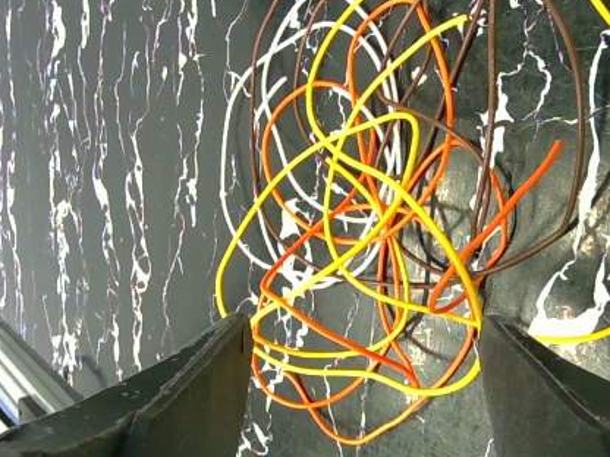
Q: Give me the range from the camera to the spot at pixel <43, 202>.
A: About 0.524m.
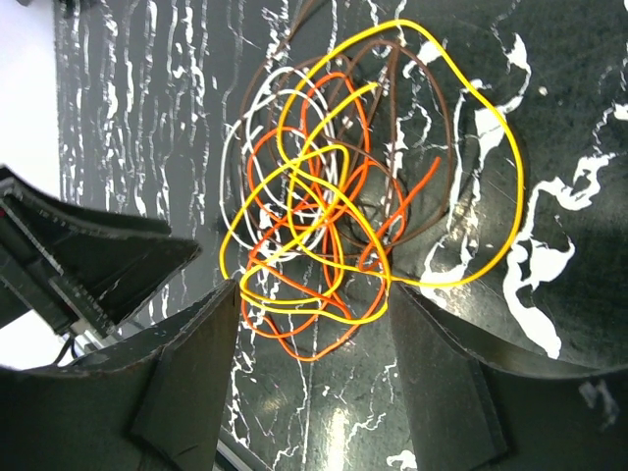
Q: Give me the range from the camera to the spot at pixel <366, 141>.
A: About 0.208m.
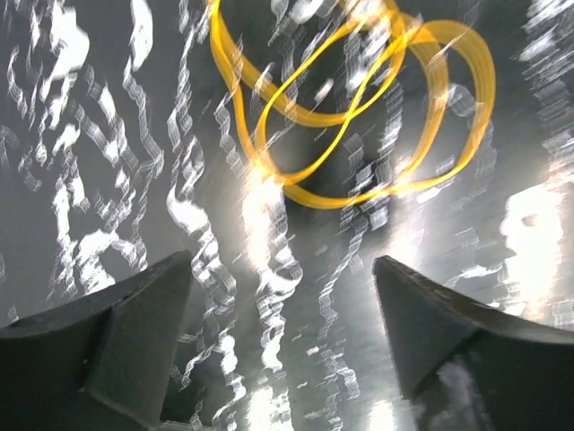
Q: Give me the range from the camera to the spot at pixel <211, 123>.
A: About 0.225m.
